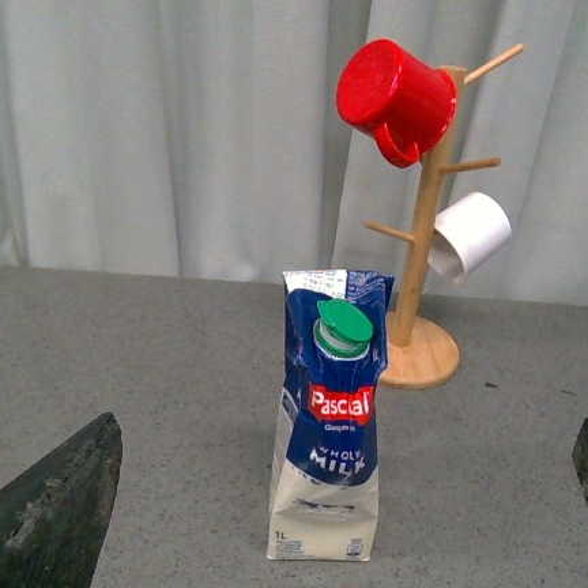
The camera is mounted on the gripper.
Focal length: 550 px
Measured in real life, the narrower of the green cap near 343,330 and the red mug is the green cap.
To sit at the horizontal centre of the frame, the red mug should move left.
In this shot, the vertical image direction of the green cap near 343,330 with respect to the red mug is down.
